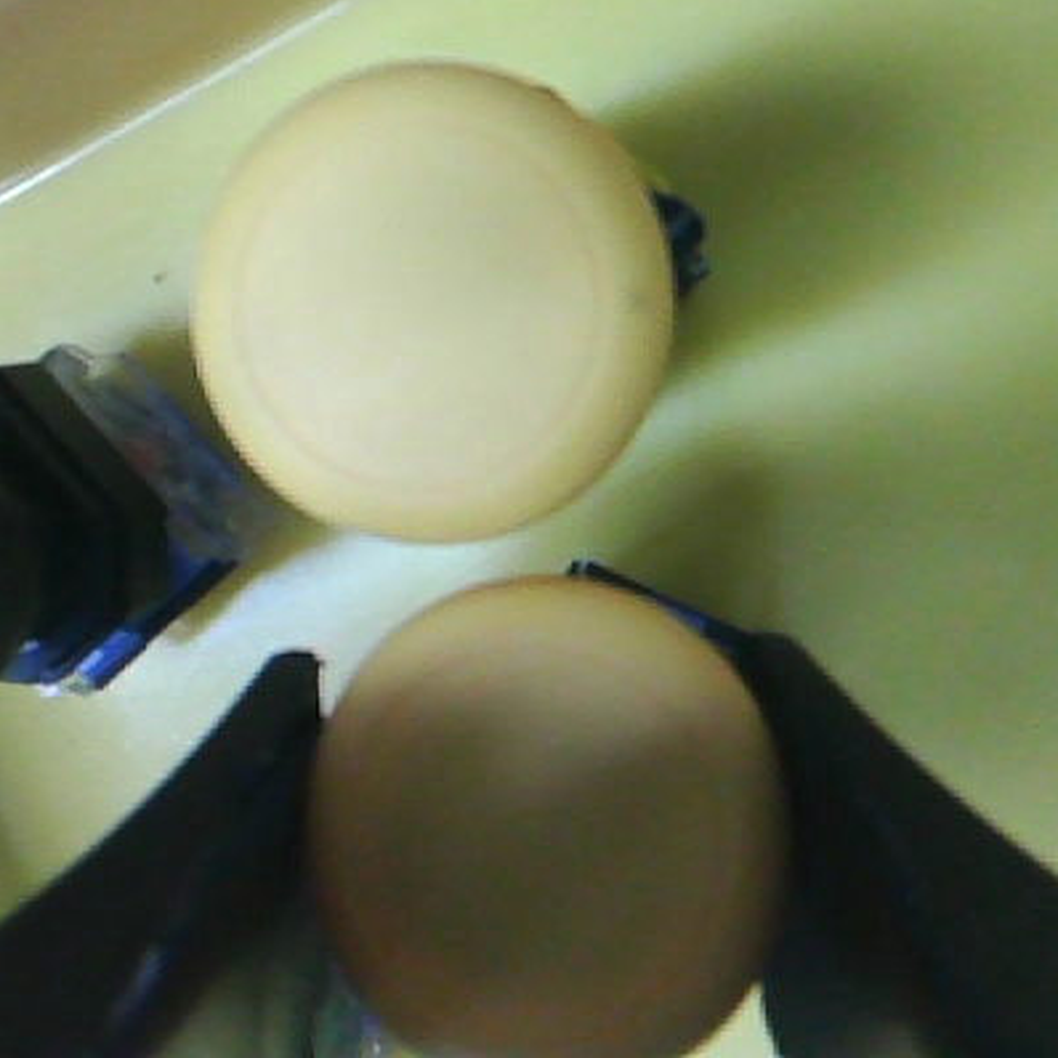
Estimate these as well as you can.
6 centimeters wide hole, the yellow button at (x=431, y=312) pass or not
yes

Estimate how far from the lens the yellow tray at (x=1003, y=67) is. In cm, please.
17.0

